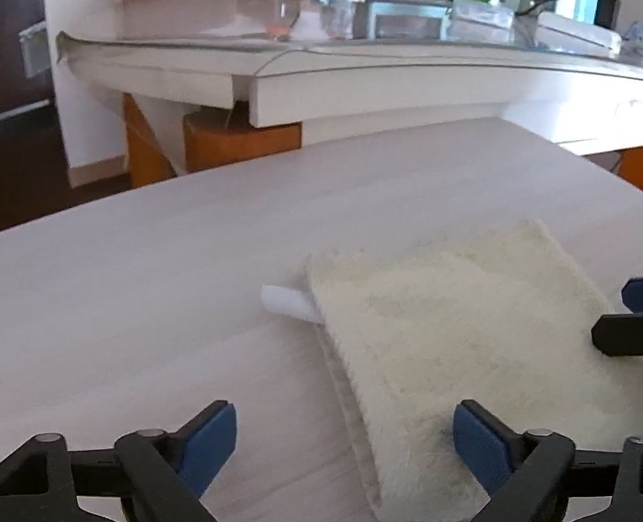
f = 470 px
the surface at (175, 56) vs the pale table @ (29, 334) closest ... the pale table @ (29, 334)
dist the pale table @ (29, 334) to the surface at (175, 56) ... 24 cm
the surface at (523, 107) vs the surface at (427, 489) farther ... the surface at (523, 107)
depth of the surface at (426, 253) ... 24 cm
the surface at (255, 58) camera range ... 32 cm
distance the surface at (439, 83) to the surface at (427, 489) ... 38 cm
